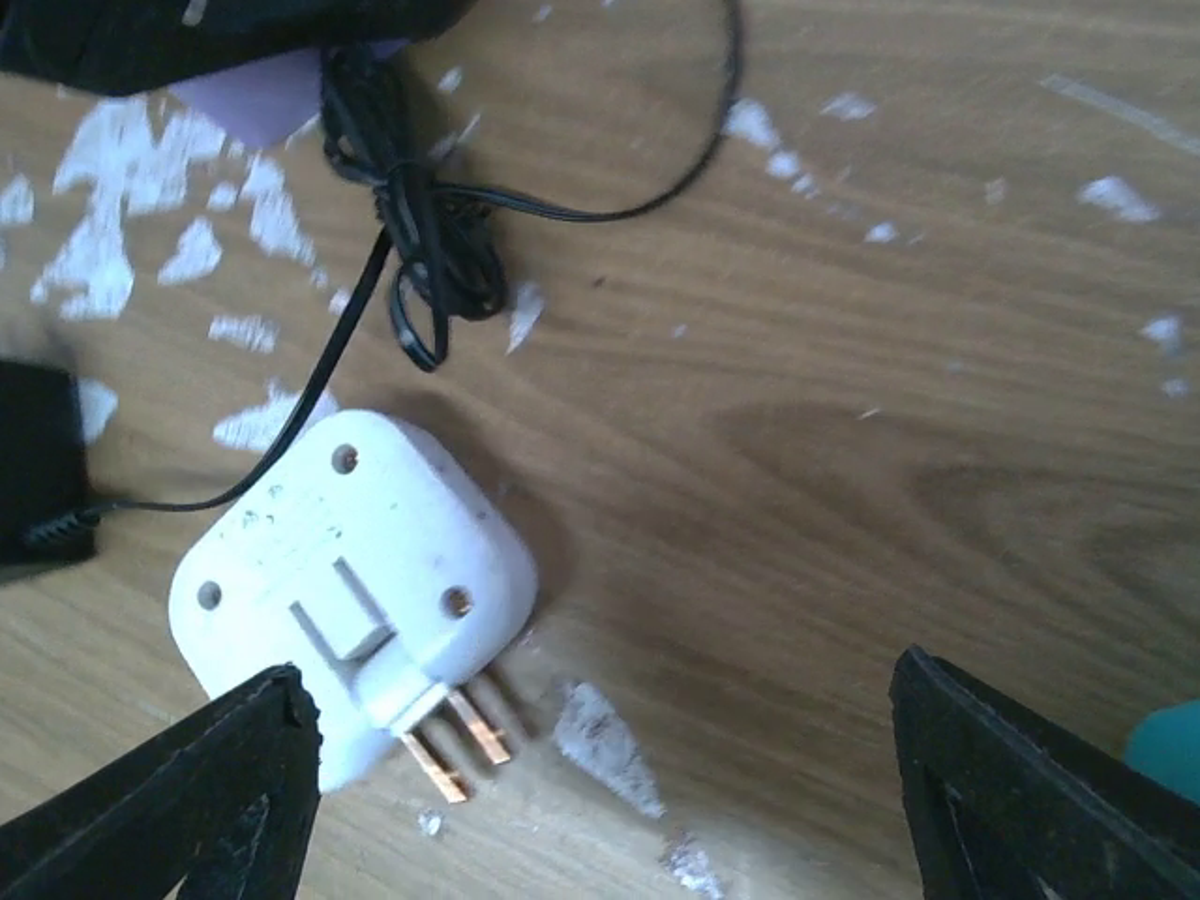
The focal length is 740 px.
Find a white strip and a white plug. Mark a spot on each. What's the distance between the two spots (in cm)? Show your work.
White strip: pixel (1094, 98), depth ≈ 13.0 cm
White plug: pixel (368, 570), depth ≈ 13.8 cm
Offset in the image plane ≈ 15.8 cm
Depth offset = 13.8 - 13.0 = 0.8 cm
Total distance = √(offset in the image plane² + depth offset²) = √(15.8² + 0.8²) = 15.8 cm
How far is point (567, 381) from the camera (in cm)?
14.9
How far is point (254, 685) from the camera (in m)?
0.084
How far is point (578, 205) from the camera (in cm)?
15.3
